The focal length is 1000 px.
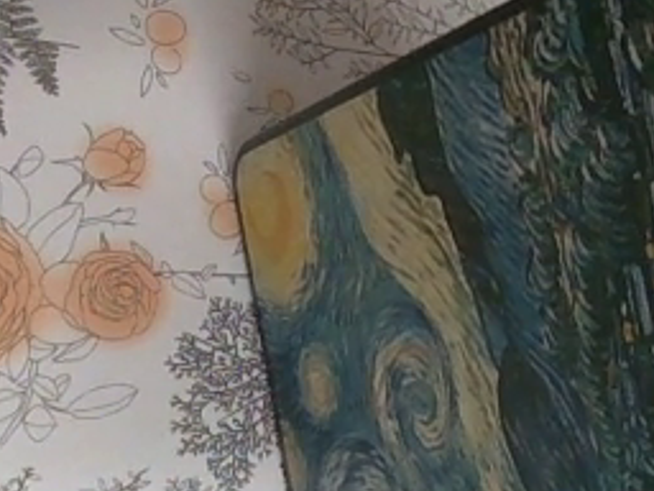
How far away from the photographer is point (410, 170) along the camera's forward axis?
23.0 centimetres

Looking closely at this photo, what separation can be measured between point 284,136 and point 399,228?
0.178 feet

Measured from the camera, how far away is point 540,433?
0.204m

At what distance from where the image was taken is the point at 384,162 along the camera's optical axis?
0.780ft

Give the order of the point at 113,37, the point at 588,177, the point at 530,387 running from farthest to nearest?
the point at 113,37 > the point at 530,387 > the point at 588,177

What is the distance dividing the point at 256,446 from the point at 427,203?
110 mm

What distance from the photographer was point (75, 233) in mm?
281

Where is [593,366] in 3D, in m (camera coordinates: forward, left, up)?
(0.190, -0.050, -0.023)

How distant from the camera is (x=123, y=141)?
0.957 ft

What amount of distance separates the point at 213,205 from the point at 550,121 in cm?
13.5

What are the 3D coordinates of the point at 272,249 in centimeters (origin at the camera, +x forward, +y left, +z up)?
(29.0, 1.6, -0.1)

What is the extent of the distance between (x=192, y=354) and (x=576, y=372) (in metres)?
0.132

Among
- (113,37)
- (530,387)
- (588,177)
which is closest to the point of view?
(588,177)

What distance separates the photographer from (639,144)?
0.175 metres

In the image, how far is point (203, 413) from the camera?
0.292m

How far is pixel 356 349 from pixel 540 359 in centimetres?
6.6

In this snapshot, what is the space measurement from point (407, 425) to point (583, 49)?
10.3cm

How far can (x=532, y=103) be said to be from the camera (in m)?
0.195

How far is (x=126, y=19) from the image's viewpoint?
297 millimetres

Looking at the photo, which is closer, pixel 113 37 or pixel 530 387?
pixel 530 387

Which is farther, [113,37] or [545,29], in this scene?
[113,37]

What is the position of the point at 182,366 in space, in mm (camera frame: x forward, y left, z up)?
(291, 43, -36)
